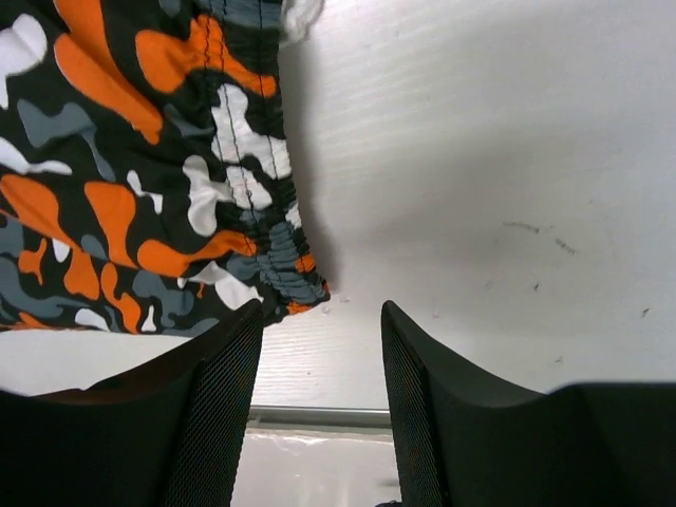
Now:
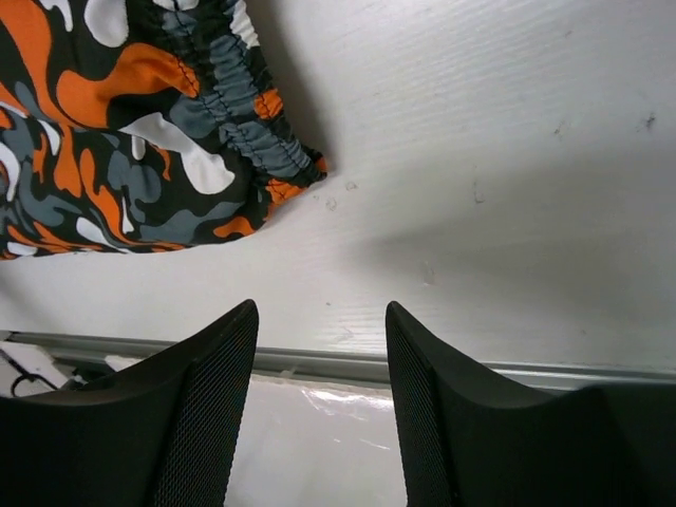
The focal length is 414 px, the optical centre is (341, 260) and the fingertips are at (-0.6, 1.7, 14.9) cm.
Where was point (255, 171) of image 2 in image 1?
[279, 296]
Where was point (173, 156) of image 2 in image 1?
[208, 283]
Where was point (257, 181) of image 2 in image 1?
[279, 302]
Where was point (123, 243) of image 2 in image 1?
[128, 333]
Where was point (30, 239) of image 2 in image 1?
[2, 322]
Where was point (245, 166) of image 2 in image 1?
[275, 294]
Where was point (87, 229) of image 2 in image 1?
[84, 317]
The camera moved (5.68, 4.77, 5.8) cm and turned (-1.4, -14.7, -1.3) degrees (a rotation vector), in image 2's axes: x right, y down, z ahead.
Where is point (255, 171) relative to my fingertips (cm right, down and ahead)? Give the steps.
Match in image 1: (279, 296)
Lens distortion: small
Without the rotation = (279, 296) rotated by (1.4, 14.7, 1.3) degrees = (385, 285)
Shift in x = 385 - 255 = 130 px
Pixels from centre = 385 - 341 = 44 px
Depth = (focal length * move right - pixels from centre * move ahead) / shift = (414 * 5.68 - 44 * 5.8) / 130 = (2351.52 - 255.2) / 130 = 2096.32 / 130 = 16.1 cm
Right of the camera = (x - centre x) * depth / focal length = (255 - 341) * 16.1 / 414 = -3.3 cm
Down from the camera = (y - centre y) * depth / focal length = (171 - 260) * 16.1 / 414 = -3.5 cm
From the fingertips = (right, down, depth) - fingertips = (-3.3, -3.5, 16.1) - (-0.6, 1.7, 14.9) = (-2.7, -5.2, 1.2) cm
If I closed now, would that point be between the fingertips? no
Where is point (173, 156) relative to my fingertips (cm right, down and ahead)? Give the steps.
Match in image 1: (208, 283)
Lens distortion: small
Without the rotation = (208, 283) rotated by (1.4, 14.7, 1.3) degrees = (318, 270)
Shift in x = 318 - 173 = 145 px
Pixels from centre = 318 - 341 = -23 px
Depth = (focal length * move right - pixels from centre * move ahead) / shift = (414 * 5.68 - (-23) * 5.8) / 145 = (2351.52 - (-133.4)) / 145 = 2484.92 / 145 = 17.1 cm
Right of the camera = (x - centre x) * depth / focal length = (173 - 341) * 17.1 / 414 = -6.9 cm
Down from the camera = (y - centre y) * depth / focal length = (156 - 260) * 17.1 / 414 = -4.3 cm
From the fingertips = (right, down, depth) - fingertips = (-6.9, -4.3, 17.1) - (-0.6, 1.7, 14.9) = (-6.3, -6.0, 2.2) cm
If I closed now, would that point be between the fingertips? no
